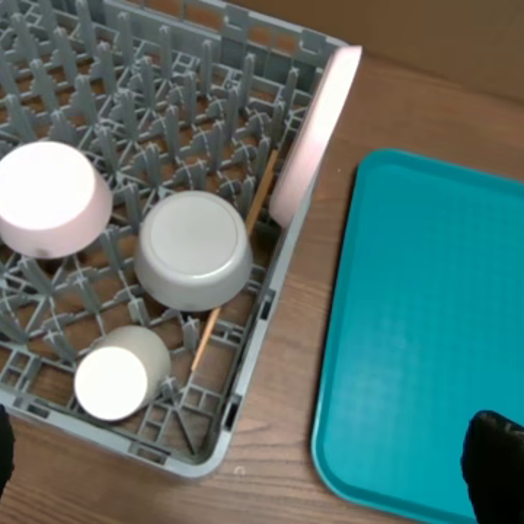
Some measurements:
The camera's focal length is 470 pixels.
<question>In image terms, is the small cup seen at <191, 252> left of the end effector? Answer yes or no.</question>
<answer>Yes.</answer>
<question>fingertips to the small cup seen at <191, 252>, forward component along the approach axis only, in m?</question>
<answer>0.317 meters.</answer>
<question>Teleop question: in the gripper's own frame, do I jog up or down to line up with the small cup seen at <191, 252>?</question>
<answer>Down.</answer>
